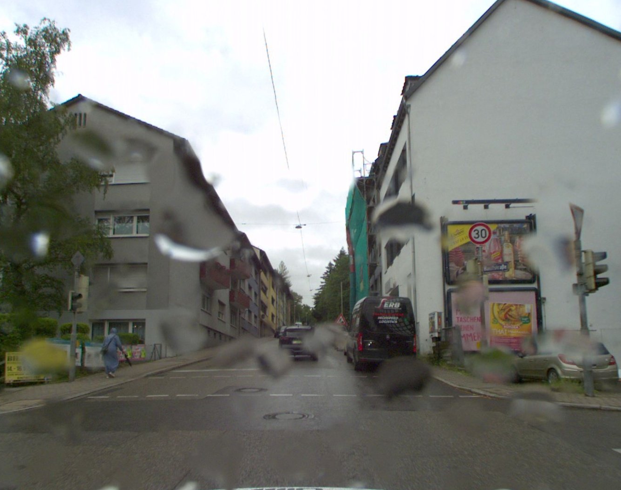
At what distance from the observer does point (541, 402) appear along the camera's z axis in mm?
8450

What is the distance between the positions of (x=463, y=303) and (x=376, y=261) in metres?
15.8

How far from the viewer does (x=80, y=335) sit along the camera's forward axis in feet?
49.6

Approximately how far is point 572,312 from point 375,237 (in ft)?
48.9

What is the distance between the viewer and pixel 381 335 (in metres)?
14.9

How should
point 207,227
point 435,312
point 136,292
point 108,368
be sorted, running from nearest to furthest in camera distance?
point 108,368 < point 435,312 < point 136,292 < point 207,227

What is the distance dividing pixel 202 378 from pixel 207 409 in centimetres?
544

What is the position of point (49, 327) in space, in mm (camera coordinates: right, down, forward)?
(-8931, 2731, 14527)

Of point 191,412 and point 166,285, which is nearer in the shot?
point 191,412

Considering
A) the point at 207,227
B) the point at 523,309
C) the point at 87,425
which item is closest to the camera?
the point at 87,425

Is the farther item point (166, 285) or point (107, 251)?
point (166, 285)

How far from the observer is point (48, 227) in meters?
22.1

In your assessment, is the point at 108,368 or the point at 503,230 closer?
the point at 108,368

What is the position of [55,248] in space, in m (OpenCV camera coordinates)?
(-10.93, 0.14, 18.66)

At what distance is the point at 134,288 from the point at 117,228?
3.38m

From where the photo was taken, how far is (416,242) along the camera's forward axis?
21.1m

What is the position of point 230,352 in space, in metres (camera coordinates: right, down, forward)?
(-5.20, 6.77, 27.81)

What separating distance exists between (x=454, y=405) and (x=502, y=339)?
501 inches

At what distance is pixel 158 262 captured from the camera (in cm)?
2222

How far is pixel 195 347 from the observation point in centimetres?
2598

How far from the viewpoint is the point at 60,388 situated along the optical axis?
11259 mm

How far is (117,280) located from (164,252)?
112 inches

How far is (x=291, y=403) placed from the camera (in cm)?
832
